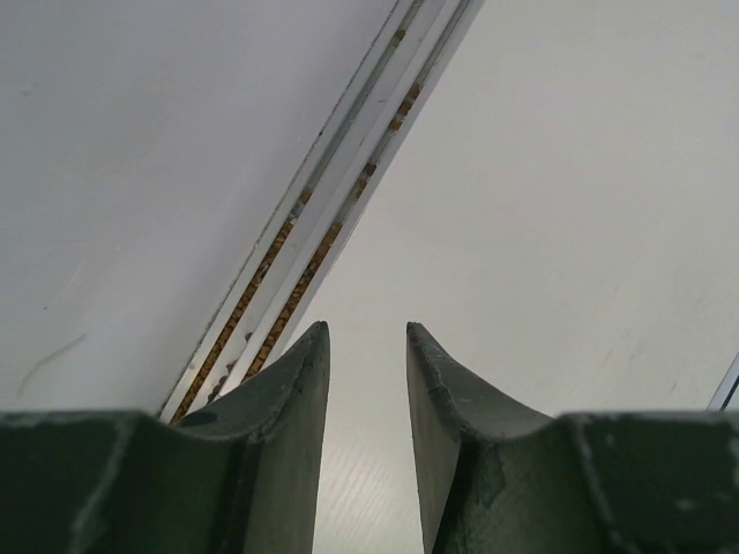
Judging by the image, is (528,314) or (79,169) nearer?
(79,169)

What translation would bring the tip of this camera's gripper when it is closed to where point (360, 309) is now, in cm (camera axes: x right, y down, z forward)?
(-0.6, 0.4, 16.6)

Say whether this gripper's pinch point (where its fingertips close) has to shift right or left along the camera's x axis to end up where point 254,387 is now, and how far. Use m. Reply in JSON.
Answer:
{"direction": "left", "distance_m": 0.022}

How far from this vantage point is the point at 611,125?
31.3 centimetres

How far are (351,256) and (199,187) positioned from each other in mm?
114

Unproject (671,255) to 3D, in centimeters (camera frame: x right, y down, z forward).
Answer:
(20.6, -1.5, 30.8)

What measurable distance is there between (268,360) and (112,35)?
23.3 cm

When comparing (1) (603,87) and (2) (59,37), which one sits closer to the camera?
(2) (59,37)

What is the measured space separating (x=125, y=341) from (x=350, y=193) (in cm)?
18.1

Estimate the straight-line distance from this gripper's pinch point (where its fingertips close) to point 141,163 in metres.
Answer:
0.124

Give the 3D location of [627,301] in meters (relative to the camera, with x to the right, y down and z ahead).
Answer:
(0.176, 0.016, 0.308)

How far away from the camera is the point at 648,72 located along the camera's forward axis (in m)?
0.313

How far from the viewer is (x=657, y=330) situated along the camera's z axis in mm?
306

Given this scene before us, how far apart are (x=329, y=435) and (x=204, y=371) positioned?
12.3cm

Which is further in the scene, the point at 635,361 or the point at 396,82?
the point at 396,82

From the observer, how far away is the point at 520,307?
0.310m

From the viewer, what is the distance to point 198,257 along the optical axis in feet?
0.943

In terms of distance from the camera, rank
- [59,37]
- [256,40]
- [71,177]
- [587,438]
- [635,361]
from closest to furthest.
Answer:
[587,438] → [59,37] → [71,177] → [256,40] → [635,361]

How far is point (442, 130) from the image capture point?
31.8 cm

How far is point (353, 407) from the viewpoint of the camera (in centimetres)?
31.3

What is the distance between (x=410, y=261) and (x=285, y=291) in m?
0.096

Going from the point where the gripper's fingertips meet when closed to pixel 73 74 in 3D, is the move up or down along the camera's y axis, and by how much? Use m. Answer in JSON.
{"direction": "up", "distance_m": 0.082}

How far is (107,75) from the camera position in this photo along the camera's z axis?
14.9cm

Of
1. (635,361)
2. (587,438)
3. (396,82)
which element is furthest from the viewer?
(396,82)

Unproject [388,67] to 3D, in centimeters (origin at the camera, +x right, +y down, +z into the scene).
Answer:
(1.3, -17.5, 37.3)

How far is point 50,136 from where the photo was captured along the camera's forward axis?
14.2 centimetres

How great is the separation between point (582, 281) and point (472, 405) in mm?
263
